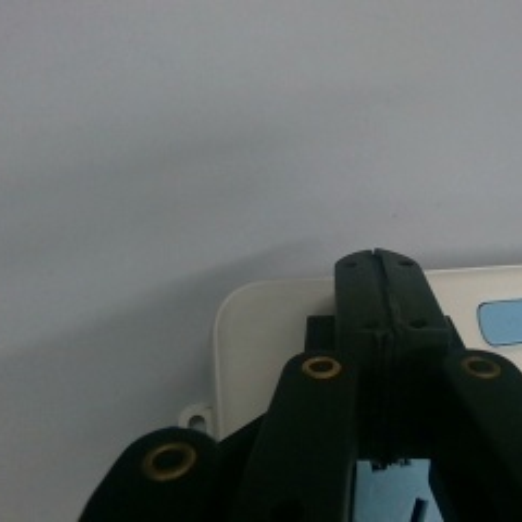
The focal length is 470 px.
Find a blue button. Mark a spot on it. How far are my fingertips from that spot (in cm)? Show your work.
Where the fingertips would meet: pixel (368, 292), depth ≈ 11.4 cm
Blue button: pixel (510, 318), depth ≈ 12.1 cm
Ahead = object depth - fingertip depth = 12.1 - 11.4 = 0.7 cm
Right of the fingertips ≈ 3.7 cm
Down from the fingertips ≈ 0.7 cm
Straight-line distance = sqrt(ahead^2 + right^2 + down^2) = sqrt(0.7^2 + 3.7^2 + 0.7^2) = 3.8 cm
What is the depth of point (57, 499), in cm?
11.3
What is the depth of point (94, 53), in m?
0.156
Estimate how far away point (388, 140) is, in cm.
17.1
